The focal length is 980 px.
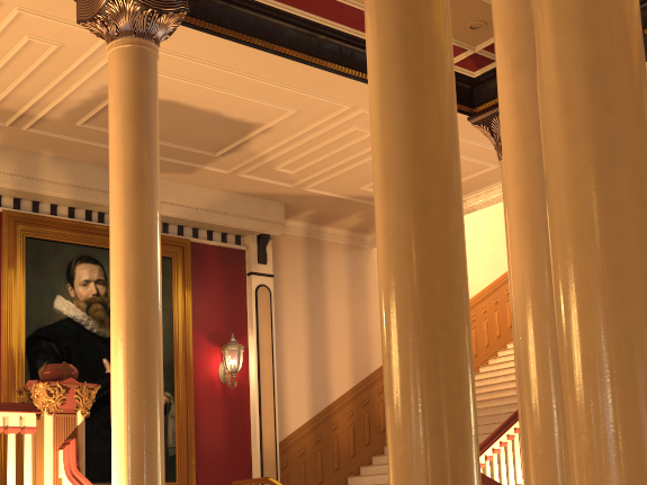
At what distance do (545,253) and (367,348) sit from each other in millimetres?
10671

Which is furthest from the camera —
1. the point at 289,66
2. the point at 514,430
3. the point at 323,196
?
the point at 323,196

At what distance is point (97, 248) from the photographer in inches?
472

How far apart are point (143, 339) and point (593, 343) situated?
158 inches

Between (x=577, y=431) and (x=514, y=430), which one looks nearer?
(x=577, y=431)

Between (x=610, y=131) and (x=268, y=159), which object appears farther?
(x=268, y=159)

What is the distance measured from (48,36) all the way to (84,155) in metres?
2.84

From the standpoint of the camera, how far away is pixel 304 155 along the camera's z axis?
468 inches

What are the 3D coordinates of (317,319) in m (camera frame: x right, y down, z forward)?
(-0.06, 1.13, 14.35)

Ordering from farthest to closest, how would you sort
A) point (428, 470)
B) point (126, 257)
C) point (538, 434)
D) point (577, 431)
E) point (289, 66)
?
point (289, 66), point (126, 257), point (538, 434), point (428, 470), point (577, 431)

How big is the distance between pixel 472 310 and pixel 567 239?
13.6 meters

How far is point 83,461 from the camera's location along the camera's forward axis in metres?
7.31

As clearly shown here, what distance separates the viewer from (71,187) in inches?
456

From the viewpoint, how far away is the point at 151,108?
6.97 metres

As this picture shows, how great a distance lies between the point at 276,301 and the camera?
45.7 feet

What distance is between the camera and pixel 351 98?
10.5m

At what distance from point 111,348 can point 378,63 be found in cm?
330

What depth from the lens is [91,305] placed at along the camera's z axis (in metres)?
11.7

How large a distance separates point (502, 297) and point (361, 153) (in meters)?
6.22

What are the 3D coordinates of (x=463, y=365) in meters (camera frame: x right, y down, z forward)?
(0.53, 0.46, 3.65)

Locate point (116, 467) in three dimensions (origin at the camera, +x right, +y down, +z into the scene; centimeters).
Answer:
(-133, 147, 626)

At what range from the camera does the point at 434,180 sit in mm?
3814

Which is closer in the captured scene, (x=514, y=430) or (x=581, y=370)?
(x=581, y=370)
